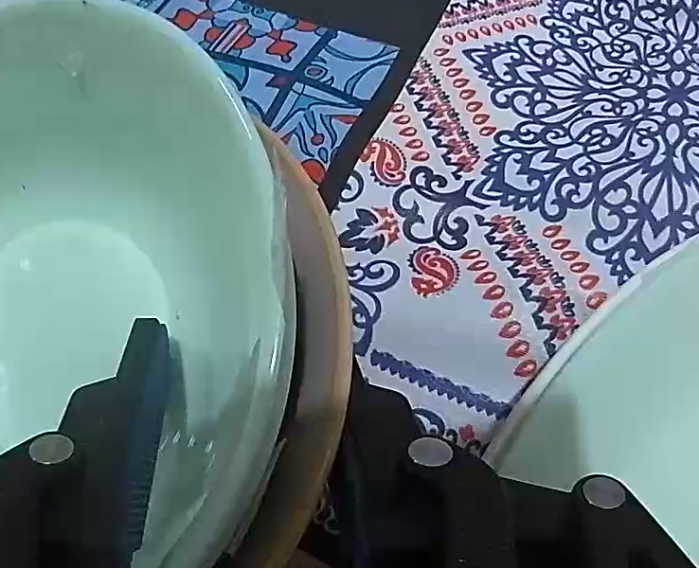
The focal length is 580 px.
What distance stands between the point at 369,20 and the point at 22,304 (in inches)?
5.85

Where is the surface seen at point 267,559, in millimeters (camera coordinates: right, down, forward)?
(-11, 43, 83)

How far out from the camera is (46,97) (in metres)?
0.123

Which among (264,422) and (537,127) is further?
(537,127)

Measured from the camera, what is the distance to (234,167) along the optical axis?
0.327ft

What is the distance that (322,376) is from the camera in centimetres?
9.2

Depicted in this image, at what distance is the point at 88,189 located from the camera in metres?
0.135

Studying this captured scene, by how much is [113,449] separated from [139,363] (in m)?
0.024

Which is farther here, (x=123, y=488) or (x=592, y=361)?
(x=592, y=361)

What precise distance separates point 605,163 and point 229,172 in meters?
0.111

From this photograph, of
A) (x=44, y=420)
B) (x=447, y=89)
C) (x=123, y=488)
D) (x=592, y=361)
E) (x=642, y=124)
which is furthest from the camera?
(x=447, y=89)

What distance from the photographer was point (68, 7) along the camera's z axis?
4.22 inches

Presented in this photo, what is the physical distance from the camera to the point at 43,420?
5.04 inches

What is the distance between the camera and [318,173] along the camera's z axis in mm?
170

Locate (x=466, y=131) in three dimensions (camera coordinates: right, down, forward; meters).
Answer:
(0.037, -0.045, 0.172)

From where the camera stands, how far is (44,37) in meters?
0.113

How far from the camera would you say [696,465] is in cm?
11.2

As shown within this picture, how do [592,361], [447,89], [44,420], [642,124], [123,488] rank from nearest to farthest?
[123,488], [592,361], [44,420], [642,124], [447,89]

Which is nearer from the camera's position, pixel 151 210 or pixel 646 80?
pixel 151 210

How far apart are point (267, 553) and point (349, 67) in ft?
0.500

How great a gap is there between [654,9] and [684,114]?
5.3 centimetres

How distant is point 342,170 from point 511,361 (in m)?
0.074

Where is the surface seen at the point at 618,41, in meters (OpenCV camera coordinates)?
(0.098, -0.079, 0.177)
